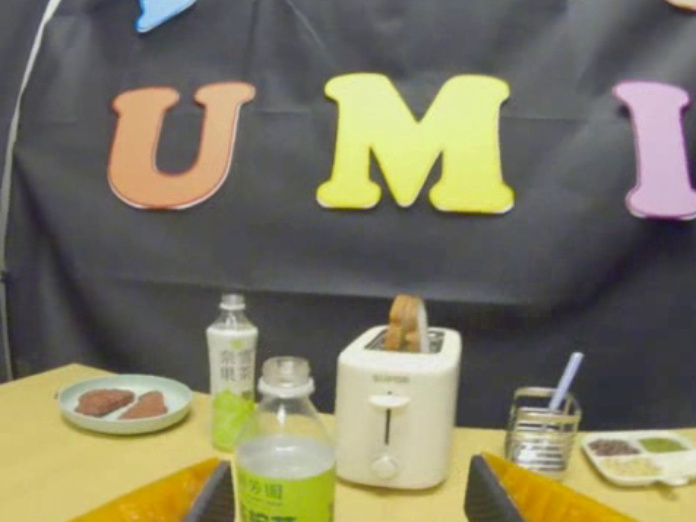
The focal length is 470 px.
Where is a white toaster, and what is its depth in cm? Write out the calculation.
Pixel: (395, 385)
Edges: (335, 402), (455, 411)
Size in pixels = sqrt((455 - 335)^2 + (411 - 402)^2) = 120 px
Real size: about 12.4 cm
Depth = focal length * real size / size in pixels = 470 * 12.4 / 120 = 48.6 cm
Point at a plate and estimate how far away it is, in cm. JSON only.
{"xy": [136, 382], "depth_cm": 68.0}
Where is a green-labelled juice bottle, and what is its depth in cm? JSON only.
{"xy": [285, 448], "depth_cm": 24.2}
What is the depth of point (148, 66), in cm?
83.5
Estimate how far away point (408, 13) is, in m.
0.752
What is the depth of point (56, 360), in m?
0.836
